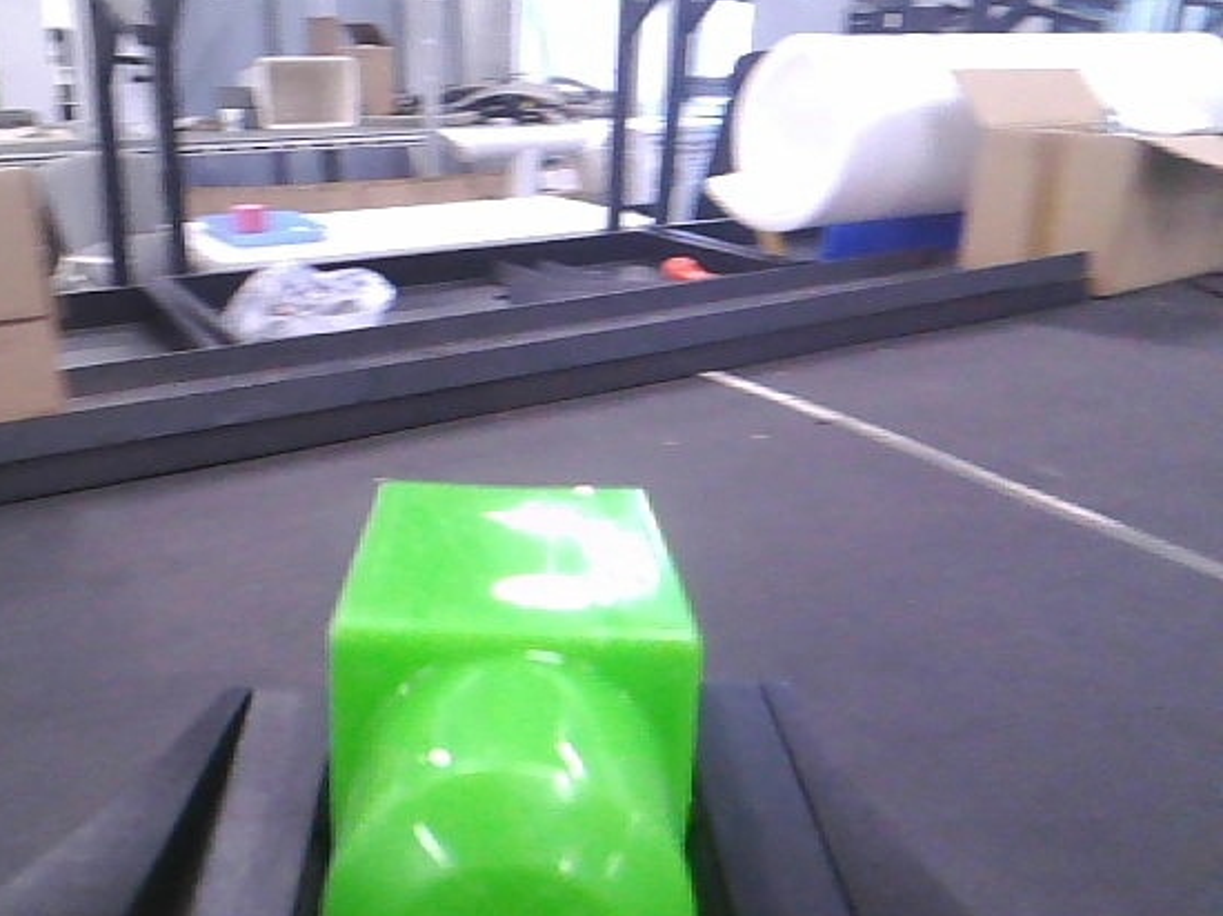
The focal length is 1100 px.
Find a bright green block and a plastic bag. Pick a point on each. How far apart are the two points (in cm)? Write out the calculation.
Bright green block: at (514, 639), depth ≈ 9.5 cm
Plastic bag: at (292, 299), depth ≈ 171.2 cm
Gap in the image plane ≈ 39.0 cm
Depth gap = 171.2 − 9.5 = 161.7 cm
Distance = √(gap in the image plane² + depth gap²) = √(39.0² + 161.7²) = 166.3 cm
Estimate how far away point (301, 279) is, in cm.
174.5
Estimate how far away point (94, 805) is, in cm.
57.2
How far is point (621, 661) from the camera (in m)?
0.096
